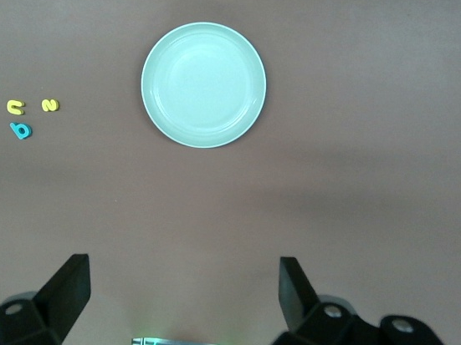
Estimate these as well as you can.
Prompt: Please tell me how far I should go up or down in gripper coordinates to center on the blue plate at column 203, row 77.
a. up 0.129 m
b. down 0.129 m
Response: a.

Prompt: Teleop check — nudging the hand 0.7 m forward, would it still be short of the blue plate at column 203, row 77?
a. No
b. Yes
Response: a.

